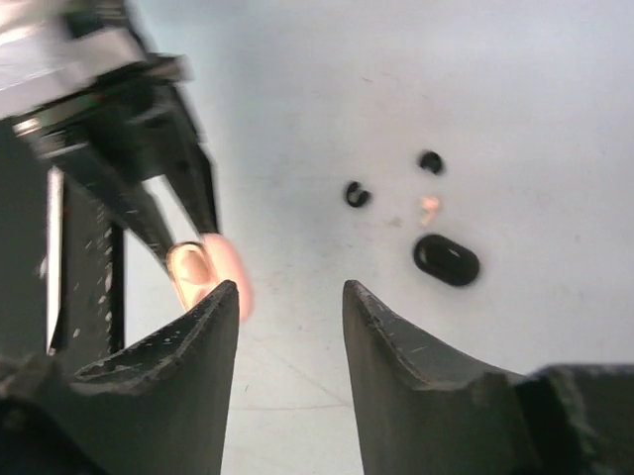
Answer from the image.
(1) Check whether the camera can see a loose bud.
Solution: Yes.
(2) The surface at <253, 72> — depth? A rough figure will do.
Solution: Around 44 centimeters.
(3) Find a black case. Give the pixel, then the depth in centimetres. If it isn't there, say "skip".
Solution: <445, 259>, 41 centimeters
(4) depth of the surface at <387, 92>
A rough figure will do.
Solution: Around 45 centimeters.
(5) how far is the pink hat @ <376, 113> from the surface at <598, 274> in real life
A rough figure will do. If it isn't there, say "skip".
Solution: skip
